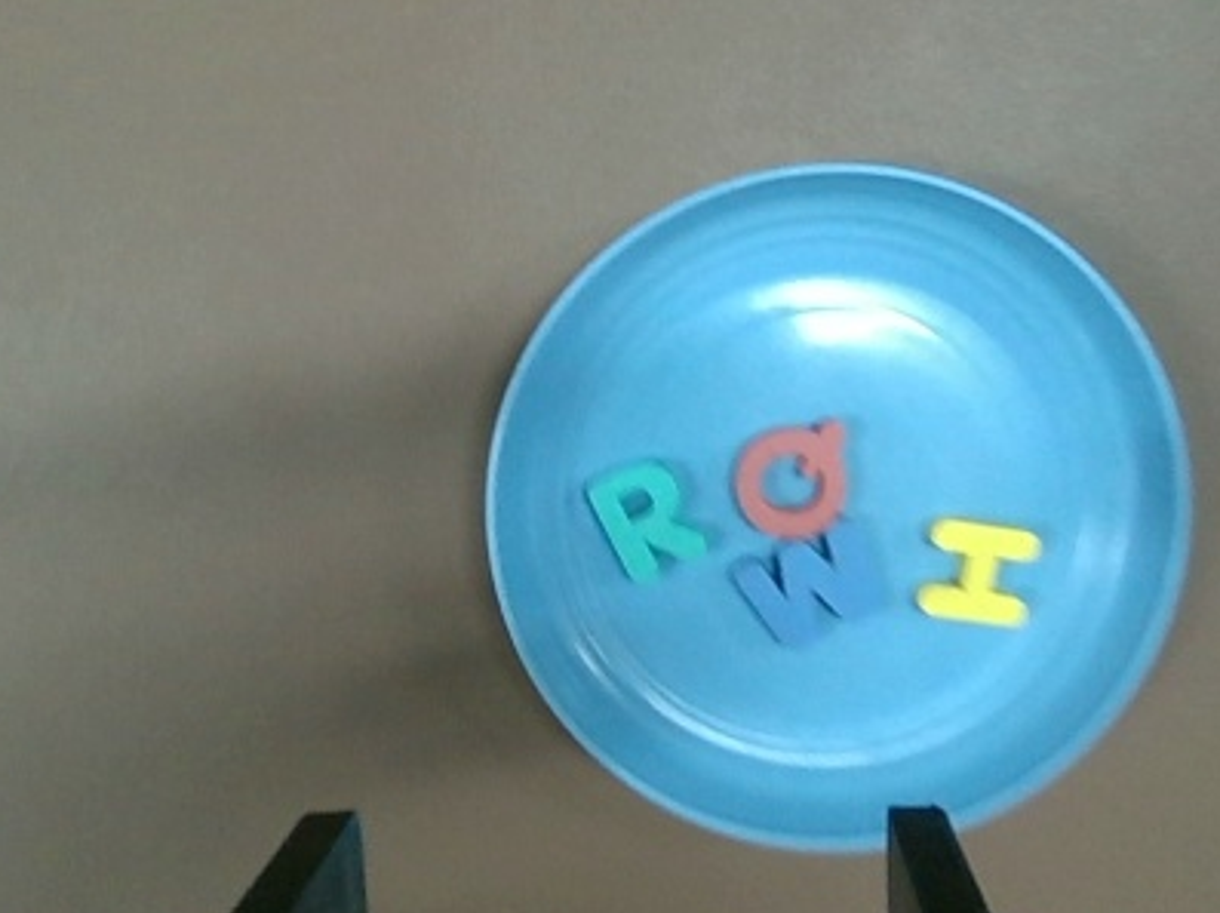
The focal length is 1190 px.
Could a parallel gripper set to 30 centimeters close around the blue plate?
yep
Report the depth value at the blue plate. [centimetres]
34.8 centimeters
